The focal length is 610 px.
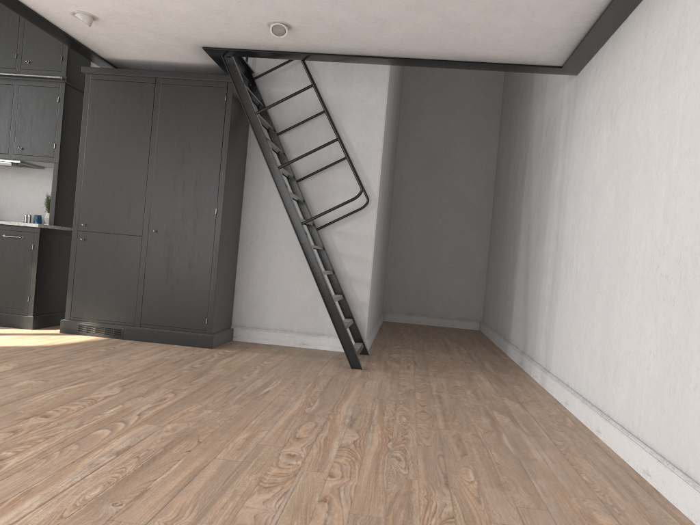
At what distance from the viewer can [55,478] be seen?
215cm

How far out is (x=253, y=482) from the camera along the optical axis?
7.46ft

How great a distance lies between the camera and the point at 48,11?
172 inches

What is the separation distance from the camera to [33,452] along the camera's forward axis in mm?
2376

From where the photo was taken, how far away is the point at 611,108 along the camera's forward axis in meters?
3.77

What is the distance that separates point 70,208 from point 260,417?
3749 mm

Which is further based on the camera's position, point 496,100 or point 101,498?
point 496,100

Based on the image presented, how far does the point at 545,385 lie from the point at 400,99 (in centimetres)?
530

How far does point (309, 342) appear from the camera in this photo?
5776mm

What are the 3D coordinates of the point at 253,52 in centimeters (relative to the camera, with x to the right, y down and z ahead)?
(-76, -171, 481)

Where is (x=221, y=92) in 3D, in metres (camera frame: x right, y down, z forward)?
(-1.11, -1.52, 5.26)

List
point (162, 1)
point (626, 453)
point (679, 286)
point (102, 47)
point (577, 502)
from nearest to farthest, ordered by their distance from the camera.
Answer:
point (577, 502)
point (679, 286)
point (626, 453)
point (162, 1)
point (102, 47)

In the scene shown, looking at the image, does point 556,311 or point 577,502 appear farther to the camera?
point 556,311

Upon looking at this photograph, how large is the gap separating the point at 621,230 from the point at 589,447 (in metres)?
1.20

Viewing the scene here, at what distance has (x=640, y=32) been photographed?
3370mm

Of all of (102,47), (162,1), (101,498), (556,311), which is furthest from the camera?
(102,47)

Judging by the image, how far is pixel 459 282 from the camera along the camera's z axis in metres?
9.19

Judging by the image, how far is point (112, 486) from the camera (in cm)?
212

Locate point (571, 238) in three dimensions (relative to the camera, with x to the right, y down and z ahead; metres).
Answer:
(1.62, -0.22, 4.45)

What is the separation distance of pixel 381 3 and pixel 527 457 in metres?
2.76

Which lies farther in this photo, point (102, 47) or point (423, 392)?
point (102, 47)

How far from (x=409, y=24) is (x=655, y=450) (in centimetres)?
293

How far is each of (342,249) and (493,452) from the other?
3.14 metres
